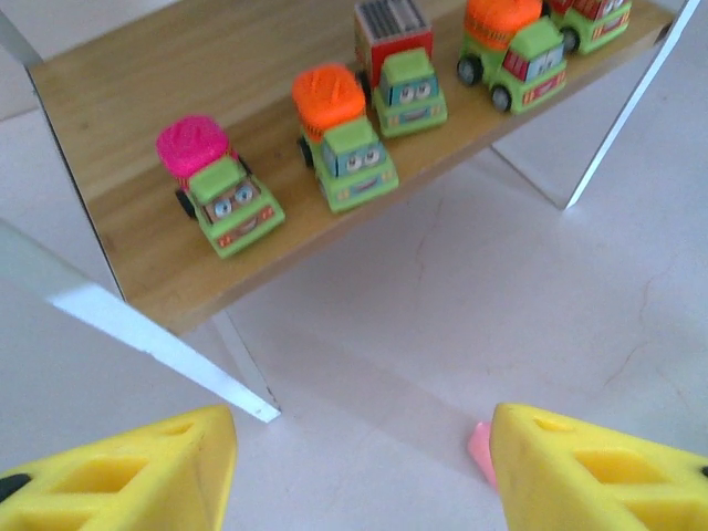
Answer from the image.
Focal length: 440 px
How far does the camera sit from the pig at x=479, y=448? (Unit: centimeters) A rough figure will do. 26 cm.
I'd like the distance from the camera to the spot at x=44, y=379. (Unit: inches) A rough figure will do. 13 in.
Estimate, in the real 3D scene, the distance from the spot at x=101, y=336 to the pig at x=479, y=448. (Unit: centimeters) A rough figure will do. 29 cm.
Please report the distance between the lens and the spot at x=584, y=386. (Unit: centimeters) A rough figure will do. 29 cm.
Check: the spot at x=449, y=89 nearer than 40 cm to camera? Yes.
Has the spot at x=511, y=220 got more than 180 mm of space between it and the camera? Yes.
